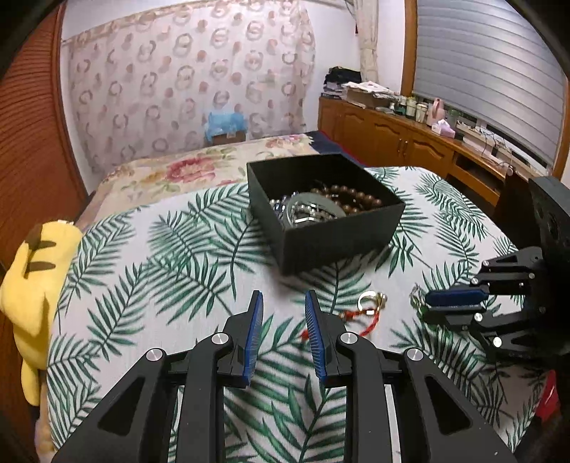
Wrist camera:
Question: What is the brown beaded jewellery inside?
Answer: The black box

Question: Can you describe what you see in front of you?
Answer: A table with a leaf-patterned cloth holds a black box of beaded jewellery, with a few more pieces lying beside it, in a room with a bed, patterned curtains, a wooden cabinet and another black robotic gripper on the right.

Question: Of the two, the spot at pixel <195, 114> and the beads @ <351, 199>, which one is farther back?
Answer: the spot at pixel <195, 114>

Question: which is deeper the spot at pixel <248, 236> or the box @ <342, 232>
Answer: the spot at pixel <248, 236>

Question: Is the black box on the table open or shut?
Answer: The black box is open at the top.

